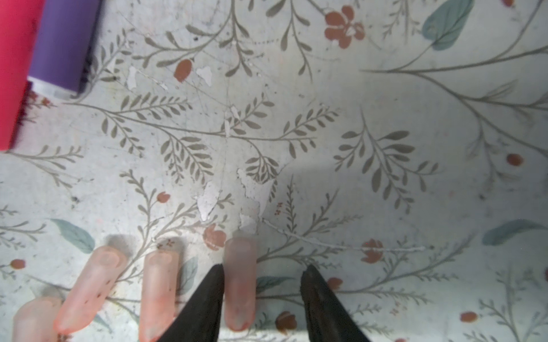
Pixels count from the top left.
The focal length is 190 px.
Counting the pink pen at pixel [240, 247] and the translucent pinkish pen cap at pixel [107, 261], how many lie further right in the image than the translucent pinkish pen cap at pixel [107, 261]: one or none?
one
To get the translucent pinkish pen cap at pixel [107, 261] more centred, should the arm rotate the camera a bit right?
no
